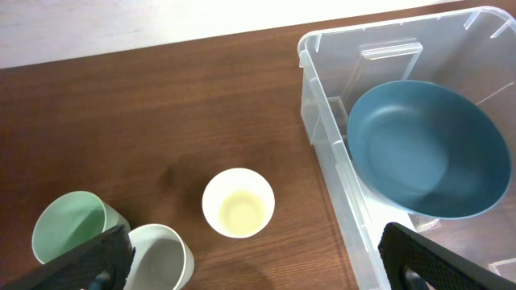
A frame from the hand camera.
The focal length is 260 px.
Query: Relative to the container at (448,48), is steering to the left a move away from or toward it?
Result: Away from
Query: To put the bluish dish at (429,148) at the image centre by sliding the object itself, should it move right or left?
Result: Left
